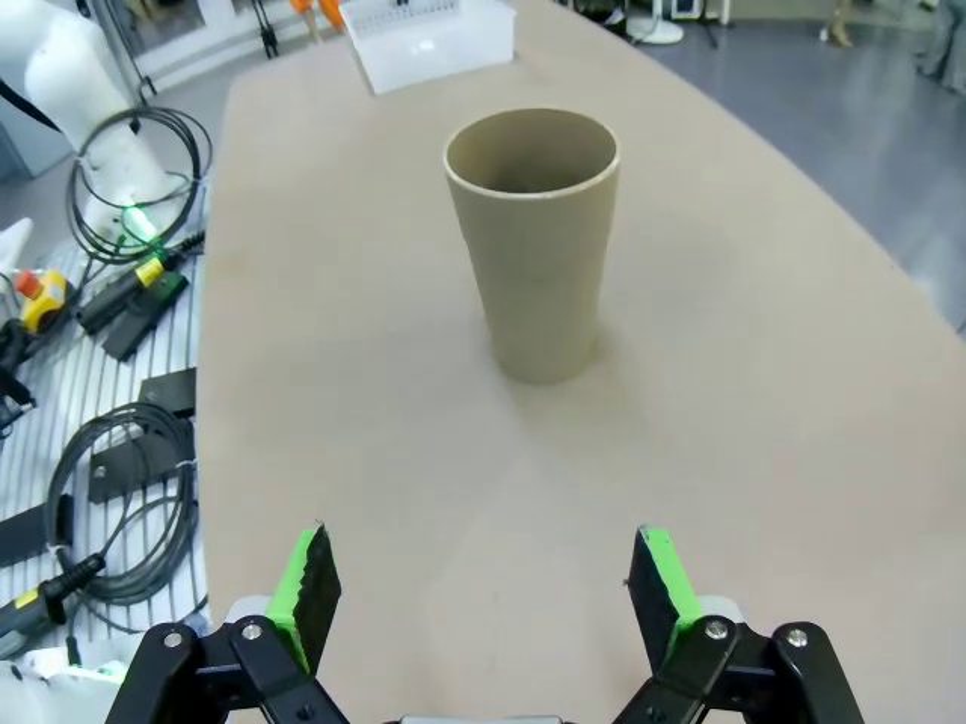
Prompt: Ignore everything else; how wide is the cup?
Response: 77 mm

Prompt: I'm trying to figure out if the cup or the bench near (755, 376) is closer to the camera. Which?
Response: the cup

